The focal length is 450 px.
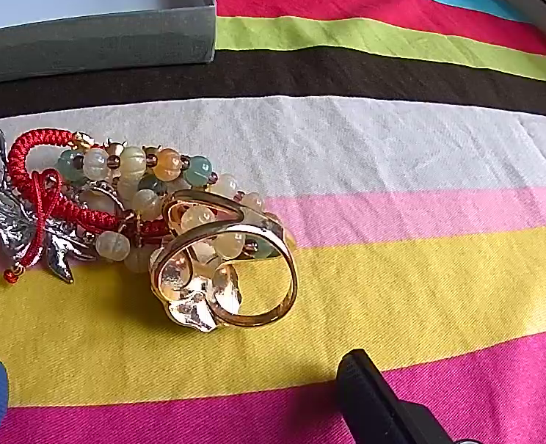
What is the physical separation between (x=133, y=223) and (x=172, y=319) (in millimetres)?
31

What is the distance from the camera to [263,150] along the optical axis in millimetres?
175

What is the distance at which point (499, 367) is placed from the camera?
0.131 meters

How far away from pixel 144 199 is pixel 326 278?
61mm

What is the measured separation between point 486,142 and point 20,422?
22.6cm

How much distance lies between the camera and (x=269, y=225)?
0.122 metres

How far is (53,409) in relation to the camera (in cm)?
10.0

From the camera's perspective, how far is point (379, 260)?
0.149 m

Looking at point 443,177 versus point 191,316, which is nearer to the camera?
point 191,316

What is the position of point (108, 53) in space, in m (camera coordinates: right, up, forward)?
(-0.072, 0.078, 0.187)

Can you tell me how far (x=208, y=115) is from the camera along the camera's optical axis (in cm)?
18.5

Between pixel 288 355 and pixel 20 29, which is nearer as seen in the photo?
pixel 288 355

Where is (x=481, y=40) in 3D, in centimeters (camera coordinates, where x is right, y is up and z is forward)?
(16.6, 13.6, 30.1)

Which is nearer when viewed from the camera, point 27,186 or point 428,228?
point 27,186

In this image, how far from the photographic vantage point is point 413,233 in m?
0.160

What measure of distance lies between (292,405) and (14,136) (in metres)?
0.147

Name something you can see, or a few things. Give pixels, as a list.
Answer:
- gold flower ring [223,279]

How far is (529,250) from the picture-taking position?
0.546 feet
